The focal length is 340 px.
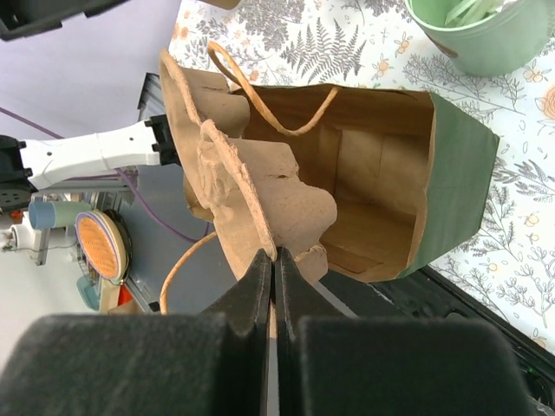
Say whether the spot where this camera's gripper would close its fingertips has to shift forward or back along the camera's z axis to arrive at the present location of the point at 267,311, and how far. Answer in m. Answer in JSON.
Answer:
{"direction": "back", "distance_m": 0.069}

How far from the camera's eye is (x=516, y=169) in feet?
1.248

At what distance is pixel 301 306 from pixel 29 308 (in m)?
3.004

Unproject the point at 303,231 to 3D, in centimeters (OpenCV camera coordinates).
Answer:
(1.2, 0.9, 15.2)

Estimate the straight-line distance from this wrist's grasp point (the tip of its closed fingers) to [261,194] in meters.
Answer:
0.027

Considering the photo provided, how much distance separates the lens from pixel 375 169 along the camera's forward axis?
46.1cm

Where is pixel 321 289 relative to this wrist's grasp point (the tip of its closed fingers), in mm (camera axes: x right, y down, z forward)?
(73, 107, 409)

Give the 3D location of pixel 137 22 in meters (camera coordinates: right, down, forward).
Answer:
(-0.310, -0.419, 0.744)

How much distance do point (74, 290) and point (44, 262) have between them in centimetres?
149.7

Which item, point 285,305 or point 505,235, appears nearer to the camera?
point 285,305

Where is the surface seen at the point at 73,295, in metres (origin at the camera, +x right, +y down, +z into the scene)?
(-1.598, 0.658, 2.636)

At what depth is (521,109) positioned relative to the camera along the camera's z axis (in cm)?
37.3

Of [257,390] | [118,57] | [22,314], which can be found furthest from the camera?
[22,314]

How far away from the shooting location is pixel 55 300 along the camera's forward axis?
100.08 inches

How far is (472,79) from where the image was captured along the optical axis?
1.318ft

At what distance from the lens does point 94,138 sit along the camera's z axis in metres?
0.536

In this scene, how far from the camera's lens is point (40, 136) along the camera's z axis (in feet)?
2.387

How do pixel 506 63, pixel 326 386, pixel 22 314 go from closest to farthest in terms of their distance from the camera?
pixel 326 386
pixel 506 63
pixel 22 314

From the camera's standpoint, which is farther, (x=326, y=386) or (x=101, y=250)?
(x=101, y=250)

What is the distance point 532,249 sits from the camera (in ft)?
1.233

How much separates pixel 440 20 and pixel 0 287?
3.045m

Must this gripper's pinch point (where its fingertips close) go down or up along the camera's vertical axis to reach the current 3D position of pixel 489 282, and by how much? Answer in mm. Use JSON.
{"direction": "down", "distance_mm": 65}

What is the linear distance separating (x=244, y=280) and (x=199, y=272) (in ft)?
2.254

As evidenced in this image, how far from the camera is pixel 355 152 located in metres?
0.467

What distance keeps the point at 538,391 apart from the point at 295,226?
1.268 feet

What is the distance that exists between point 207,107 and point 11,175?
0.436m

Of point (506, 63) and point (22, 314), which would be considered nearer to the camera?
point (506, 63)
